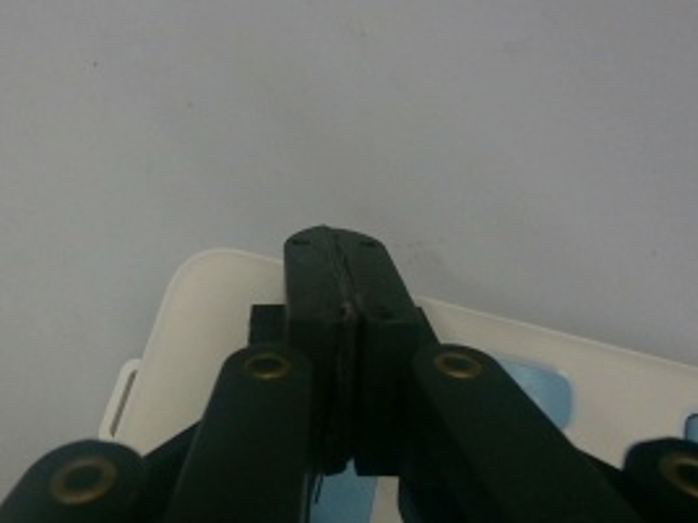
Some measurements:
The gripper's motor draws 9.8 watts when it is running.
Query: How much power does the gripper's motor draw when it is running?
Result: The gripper's motor draws 9.8 watts when running.
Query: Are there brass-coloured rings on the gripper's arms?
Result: Yes, brass-coloured rings can be seen on the gripper's arms.
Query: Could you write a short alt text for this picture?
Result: A closed black robot gripper hovers over a cream-coloured plastic object with light blue parts on a plain pale surface.
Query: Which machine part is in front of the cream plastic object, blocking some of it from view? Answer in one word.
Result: Gripper
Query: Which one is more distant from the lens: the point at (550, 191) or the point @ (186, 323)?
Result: the point at (550, 191)
